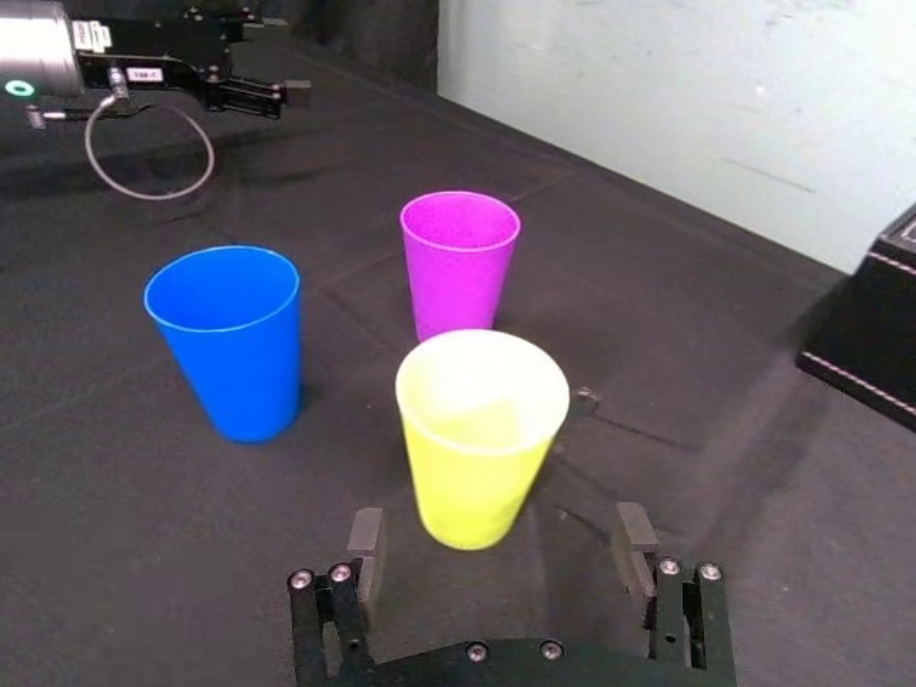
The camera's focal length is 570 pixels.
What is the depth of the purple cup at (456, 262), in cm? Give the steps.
True size ≈ 5.6 cm
Edges: (407, 269), (511, 255)
Size in pixels = √((511 − 407)² + (269 − 255)²) = 105 px
Distance = focal length × true size / size in pixels = 570 × 5.6 / 105 = 30.4 cm
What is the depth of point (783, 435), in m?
0.312
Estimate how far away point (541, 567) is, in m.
0.243
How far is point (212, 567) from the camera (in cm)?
23.1
